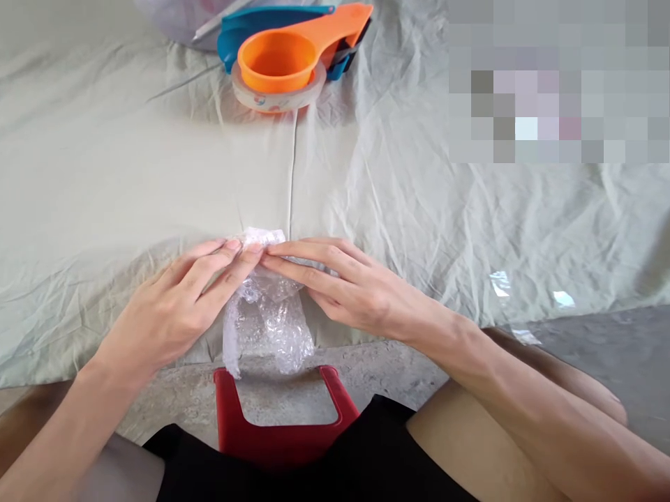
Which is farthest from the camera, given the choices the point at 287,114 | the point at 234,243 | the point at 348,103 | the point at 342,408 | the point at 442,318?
the point at 342,408

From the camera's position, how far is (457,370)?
233mm

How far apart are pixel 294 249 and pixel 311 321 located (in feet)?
0.408

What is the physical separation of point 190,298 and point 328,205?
20.0 cm

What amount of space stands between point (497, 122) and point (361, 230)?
239 mm

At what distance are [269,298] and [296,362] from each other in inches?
2.95

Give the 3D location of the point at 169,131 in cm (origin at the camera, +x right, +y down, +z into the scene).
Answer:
(-18.3, -19.0, 20.7)

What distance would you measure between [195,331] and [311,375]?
743 millimetres

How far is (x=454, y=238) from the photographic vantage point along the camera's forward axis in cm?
32.6

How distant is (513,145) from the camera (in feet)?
1.232

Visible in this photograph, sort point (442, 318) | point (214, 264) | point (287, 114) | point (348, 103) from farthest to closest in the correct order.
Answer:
point (348, 103), point (287, 114), point (442, 318), point (214, 264)

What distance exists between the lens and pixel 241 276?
0.156m

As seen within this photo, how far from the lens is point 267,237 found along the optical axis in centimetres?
18.8

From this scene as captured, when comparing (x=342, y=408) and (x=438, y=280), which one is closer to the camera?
(x=438, y=280)

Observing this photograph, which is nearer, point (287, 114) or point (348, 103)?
point (287, 114)

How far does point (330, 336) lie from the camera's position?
0.245 metres

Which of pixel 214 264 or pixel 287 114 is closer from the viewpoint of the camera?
pixel 214 264

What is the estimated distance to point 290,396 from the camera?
687 mm

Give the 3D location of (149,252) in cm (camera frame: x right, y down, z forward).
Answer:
(-18.8, 0.2, 18.0)

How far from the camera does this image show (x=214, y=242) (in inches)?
6.69

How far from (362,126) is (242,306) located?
0.310 meters

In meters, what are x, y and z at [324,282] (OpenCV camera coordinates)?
(-0.008, 0.031, 0.172)

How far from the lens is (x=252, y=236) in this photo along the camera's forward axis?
18.2cm
